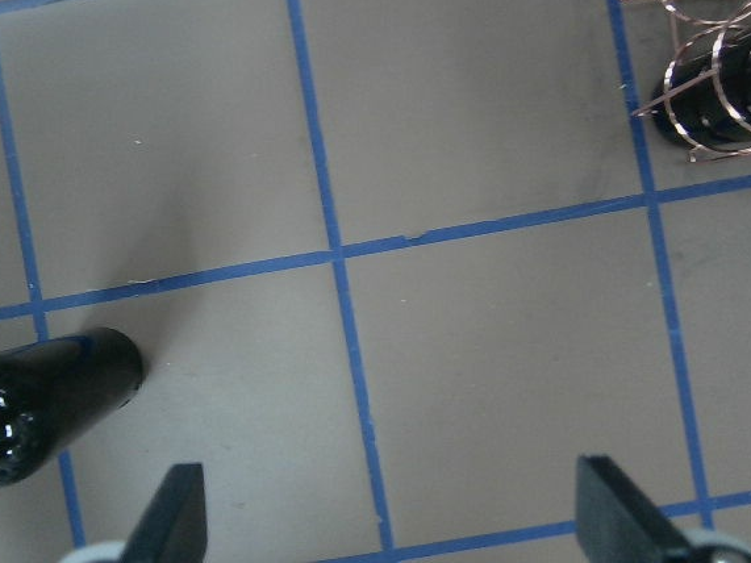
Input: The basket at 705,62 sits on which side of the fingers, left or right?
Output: right
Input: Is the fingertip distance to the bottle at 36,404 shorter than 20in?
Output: yes
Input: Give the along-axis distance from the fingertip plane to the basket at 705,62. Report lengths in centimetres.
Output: about 27.6cm
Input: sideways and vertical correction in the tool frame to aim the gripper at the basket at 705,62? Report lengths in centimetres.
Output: right 24.1cm, up 16.2cm
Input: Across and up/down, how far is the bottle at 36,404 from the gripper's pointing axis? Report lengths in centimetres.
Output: left 17.2cm, down 3.8cm
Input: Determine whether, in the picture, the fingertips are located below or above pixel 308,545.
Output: above
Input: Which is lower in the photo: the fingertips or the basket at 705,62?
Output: the fingertips
